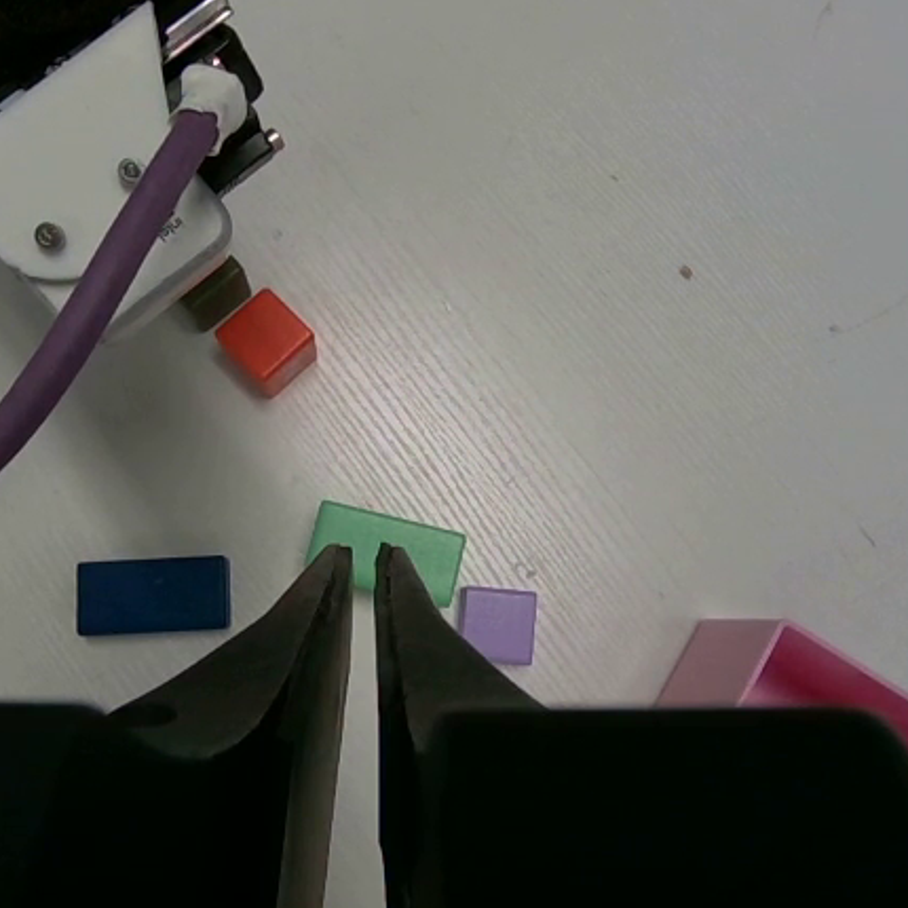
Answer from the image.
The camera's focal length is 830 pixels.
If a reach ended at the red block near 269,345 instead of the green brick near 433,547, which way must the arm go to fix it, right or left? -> Right.
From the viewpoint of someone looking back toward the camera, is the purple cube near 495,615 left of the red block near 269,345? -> Yes.
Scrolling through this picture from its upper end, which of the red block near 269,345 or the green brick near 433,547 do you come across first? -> The red block.
